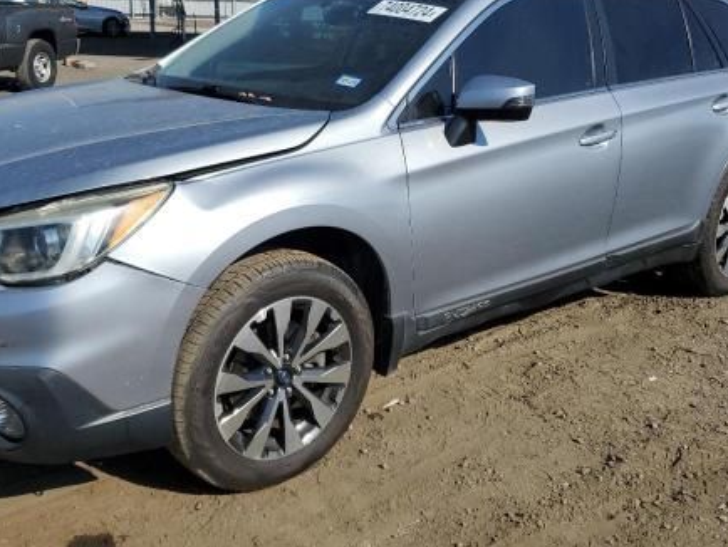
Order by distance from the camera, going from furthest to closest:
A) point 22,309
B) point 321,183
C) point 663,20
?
point 663,20 > point 321,183 > point 22,309

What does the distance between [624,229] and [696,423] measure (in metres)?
0.98

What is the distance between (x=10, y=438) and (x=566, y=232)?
241 centimetres

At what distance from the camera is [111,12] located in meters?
27.8

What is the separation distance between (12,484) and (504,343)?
2376 millimetres

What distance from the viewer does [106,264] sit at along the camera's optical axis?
2536mm

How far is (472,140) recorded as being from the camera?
345 centimetres

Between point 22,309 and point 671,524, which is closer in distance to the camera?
point 22,309

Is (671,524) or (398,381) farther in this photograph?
(398,381)

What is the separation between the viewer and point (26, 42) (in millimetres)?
12876

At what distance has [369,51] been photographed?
3.56 metres

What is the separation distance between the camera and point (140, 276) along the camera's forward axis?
258cm

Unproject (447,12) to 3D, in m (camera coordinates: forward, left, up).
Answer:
(3.56, -0.33, 1.03)

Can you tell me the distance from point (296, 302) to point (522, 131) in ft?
4.20

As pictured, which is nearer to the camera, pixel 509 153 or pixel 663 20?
pixel 509 153

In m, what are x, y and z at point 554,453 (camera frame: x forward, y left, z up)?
(3.48, -0.71, -0.67)

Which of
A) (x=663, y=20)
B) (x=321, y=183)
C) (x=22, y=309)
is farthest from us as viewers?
(x=663, y=20)

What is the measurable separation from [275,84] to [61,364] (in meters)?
1.55

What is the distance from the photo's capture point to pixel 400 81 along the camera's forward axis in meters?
3.31

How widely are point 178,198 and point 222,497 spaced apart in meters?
1.06

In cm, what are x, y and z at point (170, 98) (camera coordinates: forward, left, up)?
(357, 78, 70)

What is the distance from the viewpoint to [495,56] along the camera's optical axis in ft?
12.0

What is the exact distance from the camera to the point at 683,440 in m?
3.63
